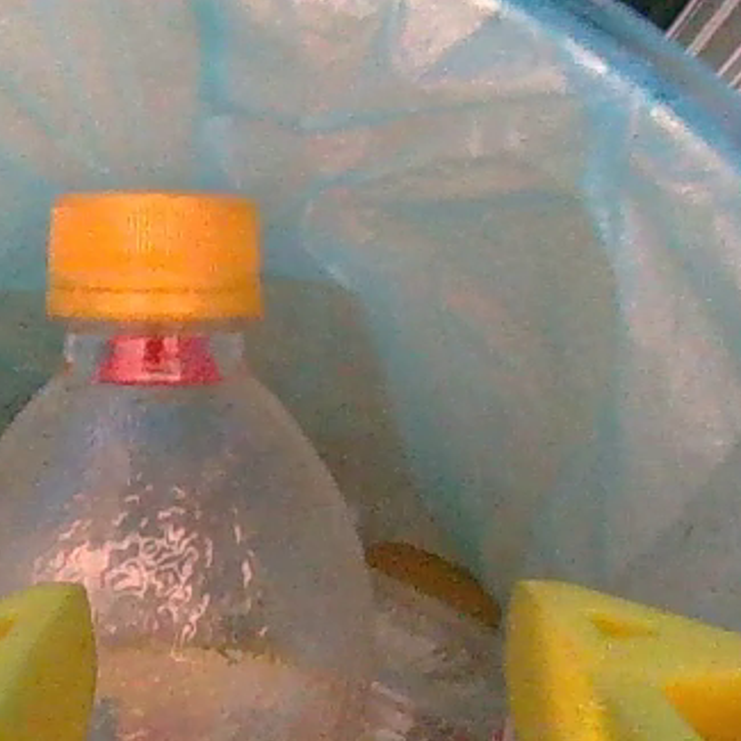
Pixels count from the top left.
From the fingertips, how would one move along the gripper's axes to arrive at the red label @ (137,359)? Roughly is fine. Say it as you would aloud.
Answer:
Two centimetres left, then one centimetre up, then three centimetres forward
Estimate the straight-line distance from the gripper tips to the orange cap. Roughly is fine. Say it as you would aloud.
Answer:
Five centimetres
